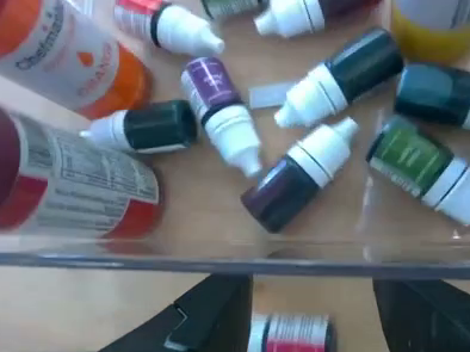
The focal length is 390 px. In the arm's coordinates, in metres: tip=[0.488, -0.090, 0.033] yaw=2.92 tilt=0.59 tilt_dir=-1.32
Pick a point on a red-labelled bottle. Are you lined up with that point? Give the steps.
Red-labelled bottle: pixel (6, 174)
Spot straight below the gripper: (343, 274)
Gap right in the picture ≈ -0.074 m
Gap up in the picture ≈ 0.025 m
Picture right, in the arm's axes = (cos(yaw), sin(yaw)) = (cos(2.92), sin(2.92)) = (-0.976, 0.220)
Picture up, in the arm's axes = (-sin(yaw), cos(yaw)) = (-0.220, -0.976)
Move = gap right * picture right + gap up * picture up = -0.074 * (-0.976, 0.220) + 0.025 * (-0.220, -0.976) = (0.067, -0.041) m
Goal = tip + move = (0.488, -0.090) + (0.067, -0.041) = (0.555, -0.131) m
Length of the move = sqrt(0.067^2 + (-0.041)^2) = 0.079 m
Lined up (within 0.02 m)? 0.079 >= 0.02, so no
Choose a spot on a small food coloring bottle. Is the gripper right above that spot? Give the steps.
Small food coloring bottle: pixel (274, 202)
Spot straight below the gripper: (343, 274)
Gap right in the picture ≈ -0.020 m
Gap up in the picture ≈ 0.025 m
Picture right, in the arm's axes = (cos(yaw), sin(yaw)) = (cos(2.92), sin(2.92)) = (-0.976, 0.220)
Picture up, in the arm's axes = (-sin(yaw), cos(yaw)) = (-0.220, -0.976)
Move = gap right * picture right + gap up * picture up = -0.020 * (-0.976, 0.220) + 0.025 * (-0.220, -0.976) = (0.014, -0.029) m
Goal = tip + move = (0.488, -0.090) + (0.014, -0.029) = (0.502, -0.119) m
Length of the move = sqrt(0.014^2 + (-0.029)^2) = 0.032 m
Lined up (within 0.02 m)? 0.032 >= 0.02, so no
